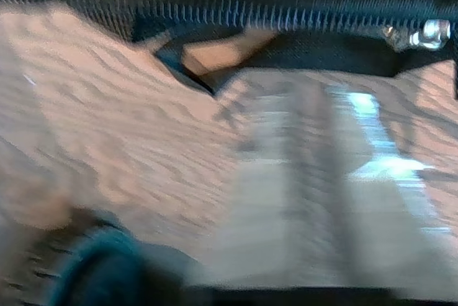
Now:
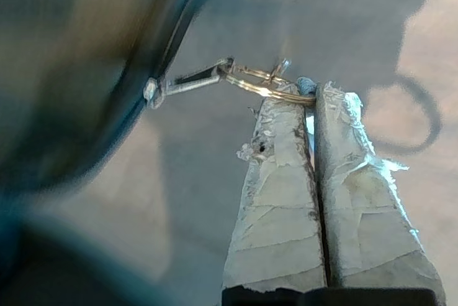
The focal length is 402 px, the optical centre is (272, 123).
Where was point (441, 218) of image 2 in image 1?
out of view
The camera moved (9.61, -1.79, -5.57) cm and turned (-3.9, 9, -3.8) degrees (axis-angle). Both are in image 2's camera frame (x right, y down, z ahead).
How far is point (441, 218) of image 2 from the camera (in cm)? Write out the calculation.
Match in image 1: out of view, so can't triangulate
Estimated depth ~ 35.9 cm
